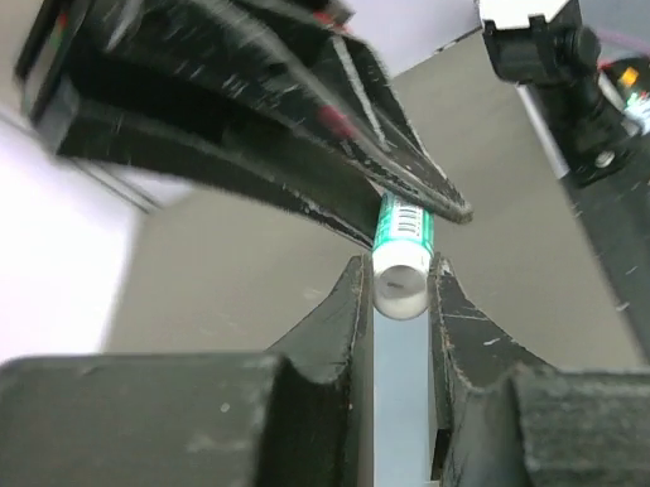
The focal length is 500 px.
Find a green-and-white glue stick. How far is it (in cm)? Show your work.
Position in the image: (403, 240)
Endpoints: (372, 254), (430, 259)
Apparent size = √((430 − 372)² + (259 − 254)²) = 58 px
Real size ≈ 1.7 cm
Distance from the camera = focal length × real size ÷ apparent size = 500 × 1.7 ÷ 58 = 14.7 cm
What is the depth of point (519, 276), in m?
0.471
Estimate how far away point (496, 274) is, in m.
0.486
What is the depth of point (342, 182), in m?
0.173
